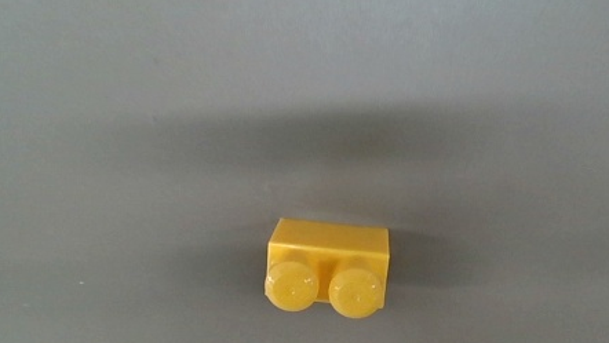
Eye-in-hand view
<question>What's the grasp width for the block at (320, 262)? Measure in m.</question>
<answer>0.06 meters</answer>
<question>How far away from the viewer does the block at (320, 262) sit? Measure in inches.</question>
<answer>11 inches</answer>
